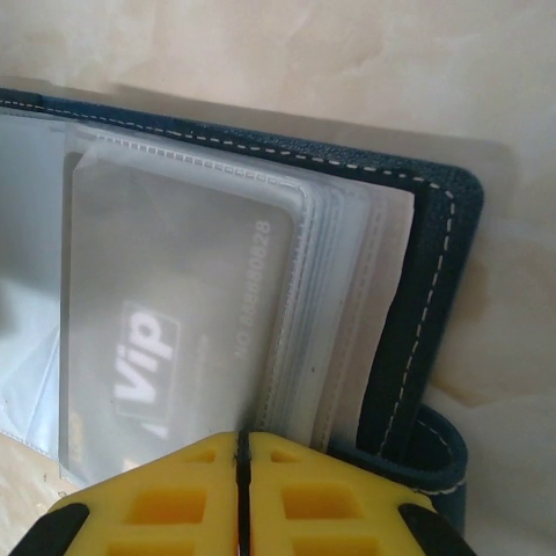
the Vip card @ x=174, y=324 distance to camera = 0.093 m
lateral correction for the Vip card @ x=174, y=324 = left
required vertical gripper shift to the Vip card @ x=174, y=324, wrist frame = up: 0.024 m
